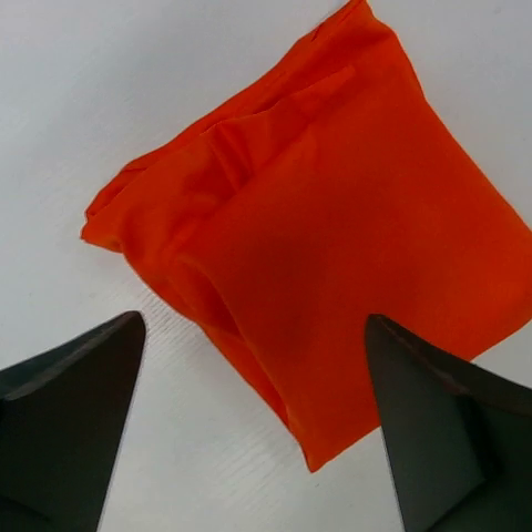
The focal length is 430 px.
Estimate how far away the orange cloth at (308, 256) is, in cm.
25.2
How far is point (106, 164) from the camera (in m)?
0.265
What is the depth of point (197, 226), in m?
0.249
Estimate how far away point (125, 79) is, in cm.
26.2
